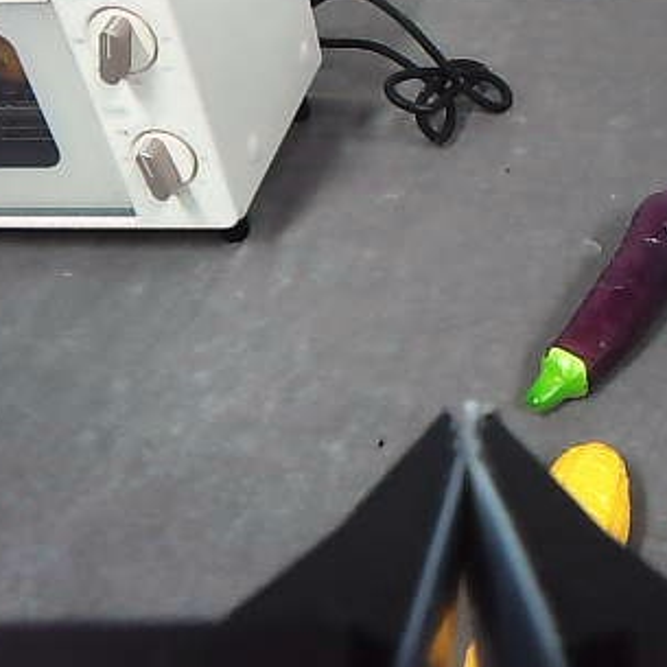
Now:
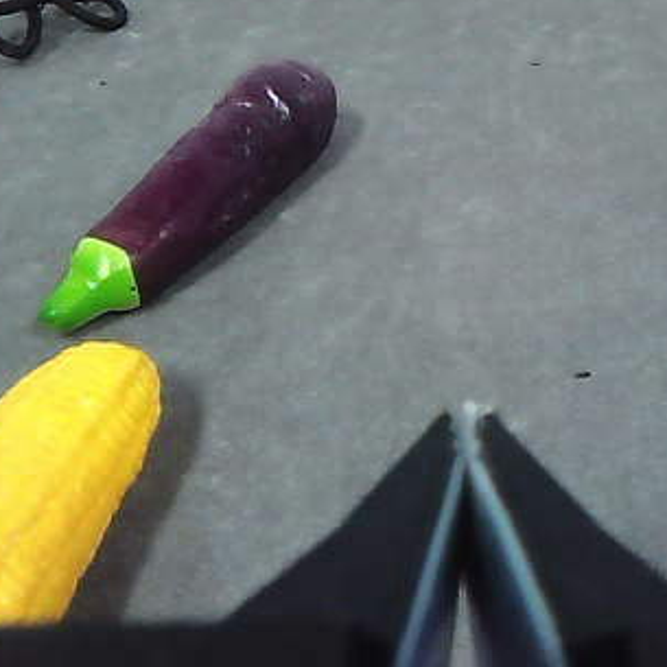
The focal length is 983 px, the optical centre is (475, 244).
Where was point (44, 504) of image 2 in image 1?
hidden
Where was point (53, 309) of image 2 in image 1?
[535, 397]
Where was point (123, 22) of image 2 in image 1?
[509, 105]
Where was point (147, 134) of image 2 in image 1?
[553, 227]
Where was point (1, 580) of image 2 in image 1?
hidden
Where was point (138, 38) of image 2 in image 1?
[525, 122]
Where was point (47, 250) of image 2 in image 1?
[506, 334]
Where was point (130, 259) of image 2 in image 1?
[585, 365]
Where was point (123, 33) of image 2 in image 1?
[512, 116]
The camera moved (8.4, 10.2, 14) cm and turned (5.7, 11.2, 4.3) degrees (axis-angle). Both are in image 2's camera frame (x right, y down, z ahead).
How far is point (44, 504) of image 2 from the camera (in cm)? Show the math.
Match in image 1: hidden, so can't triangulate
Estimated depth ≈ 22.9 cm
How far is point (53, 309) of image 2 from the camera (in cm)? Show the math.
Match in image 1: (535, 397)
Lens distortion: small
Without the rotation = (535, 397) rotated by (-5.7, -11.2, -4.3) degrees = (357, 503)
Shift in x = 357 - 53 = 304 px
Pixels from centre = 357 - 475 = -118 px
Depth = (focal length * move right - pixels from centre * move ahead) / shift = (983 * 8.4 - (-118) * 14) / 304 = (8257.2 - (-1652)) / 304 = 9909.2 / 304 = 32.6 cm
